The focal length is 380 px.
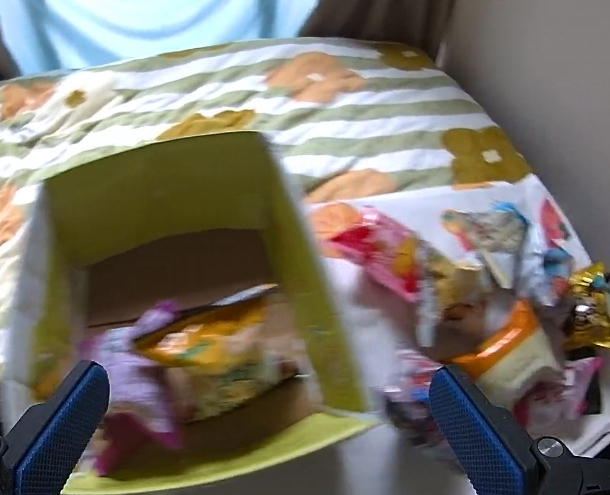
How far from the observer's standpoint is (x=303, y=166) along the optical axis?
2.612 feet

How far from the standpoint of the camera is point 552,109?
2.970ft

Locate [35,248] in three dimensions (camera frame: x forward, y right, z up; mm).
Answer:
(293, -250, 1)

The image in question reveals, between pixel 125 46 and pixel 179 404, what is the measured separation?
1470 mm

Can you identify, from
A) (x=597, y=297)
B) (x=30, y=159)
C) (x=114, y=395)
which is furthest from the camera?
(x=30, y=159)

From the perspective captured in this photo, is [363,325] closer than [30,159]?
Yes

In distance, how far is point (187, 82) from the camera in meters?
0.993

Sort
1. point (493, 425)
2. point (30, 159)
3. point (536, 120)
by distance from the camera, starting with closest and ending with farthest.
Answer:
point (493, 425) → point (30, 159) → point (536, 120)

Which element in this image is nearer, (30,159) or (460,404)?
(460,404)

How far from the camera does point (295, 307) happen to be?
372 millimetres

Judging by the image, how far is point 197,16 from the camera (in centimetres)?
125.9

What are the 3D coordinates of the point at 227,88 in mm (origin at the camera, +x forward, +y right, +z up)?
(984, -208, 446)

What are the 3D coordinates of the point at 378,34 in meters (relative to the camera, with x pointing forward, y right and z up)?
(1.341, 0.309, 0.847)

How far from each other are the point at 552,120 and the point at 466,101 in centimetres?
28.0

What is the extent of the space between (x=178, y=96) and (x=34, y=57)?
824mm

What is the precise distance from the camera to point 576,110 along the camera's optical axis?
0.816m

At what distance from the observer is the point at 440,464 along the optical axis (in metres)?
0.306

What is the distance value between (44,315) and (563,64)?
4.121 ft

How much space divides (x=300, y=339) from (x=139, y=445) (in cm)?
18.6

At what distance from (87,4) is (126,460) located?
4.934 feet

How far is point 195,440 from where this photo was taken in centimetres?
30.4

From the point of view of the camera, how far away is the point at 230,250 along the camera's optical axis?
43.1 cm

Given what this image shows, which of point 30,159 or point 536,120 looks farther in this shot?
point 536,120
